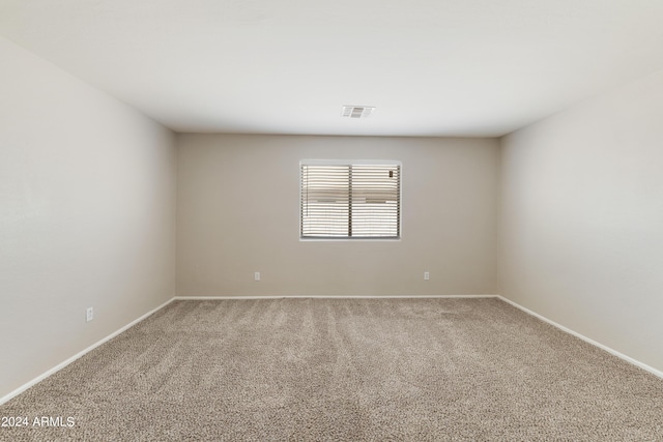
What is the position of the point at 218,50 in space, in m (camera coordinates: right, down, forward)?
(-0.77, -1.17, 2.13)

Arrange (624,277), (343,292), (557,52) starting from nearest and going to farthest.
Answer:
(557,52), (624,277), (343,292)

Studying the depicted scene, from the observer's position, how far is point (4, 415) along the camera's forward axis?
1894mm

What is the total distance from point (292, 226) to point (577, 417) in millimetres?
3535

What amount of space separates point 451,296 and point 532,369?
7.03 feet

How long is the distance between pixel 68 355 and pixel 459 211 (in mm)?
4713

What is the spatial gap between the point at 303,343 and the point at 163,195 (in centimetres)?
271

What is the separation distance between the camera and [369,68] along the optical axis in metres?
2.40

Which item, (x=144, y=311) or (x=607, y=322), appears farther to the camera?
(x=144, y=311)

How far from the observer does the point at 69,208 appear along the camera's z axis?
256cm

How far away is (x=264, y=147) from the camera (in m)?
4.49

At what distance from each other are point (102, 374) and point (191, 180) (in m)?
2.73

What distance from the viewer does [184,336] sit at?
123 inches

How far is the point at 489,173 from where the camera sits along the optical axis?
15.2ft

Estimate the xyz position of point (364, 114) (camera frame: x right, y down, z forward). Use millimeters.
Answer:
(365, -1194, 3496)

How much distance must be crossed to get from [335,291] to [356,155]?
201 centimetres

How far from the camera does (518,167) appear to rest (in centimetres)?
418

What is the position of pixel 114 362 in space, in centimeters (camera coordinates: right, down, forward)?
(-178, 116, 256)

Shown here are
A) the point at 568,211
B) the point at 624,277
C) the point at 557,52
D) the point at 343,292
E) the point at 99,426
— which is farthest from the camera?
the point at 343,292

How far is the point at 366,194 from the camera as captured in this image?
4.71 meters

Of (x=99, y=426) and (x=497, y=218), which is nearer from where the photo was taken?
(x=99, y=426)

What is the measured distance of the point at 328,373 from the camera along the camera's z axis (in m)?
2.41
